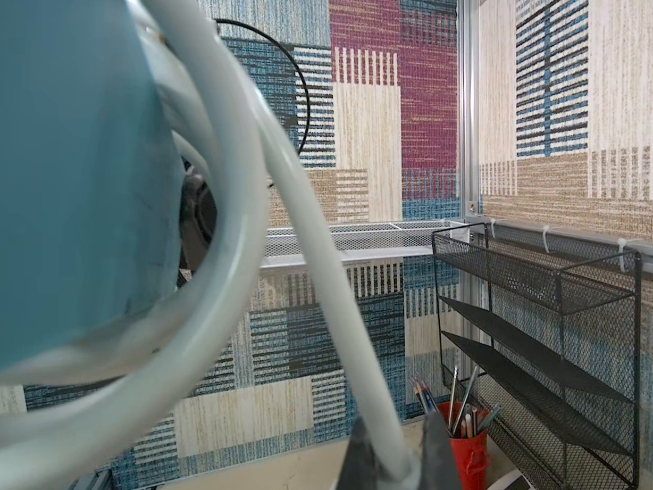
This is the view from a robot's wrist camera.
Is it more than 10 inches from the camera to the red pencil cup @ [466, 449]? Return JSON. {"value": true}
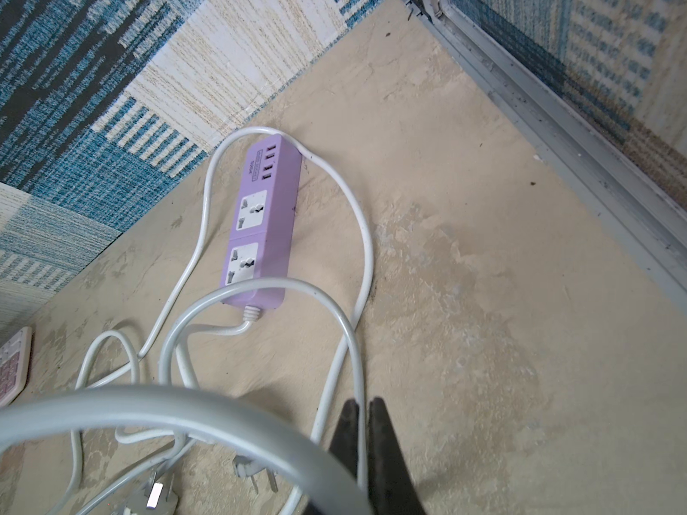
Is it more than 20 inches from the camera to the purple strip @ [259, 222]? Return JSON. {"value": false}
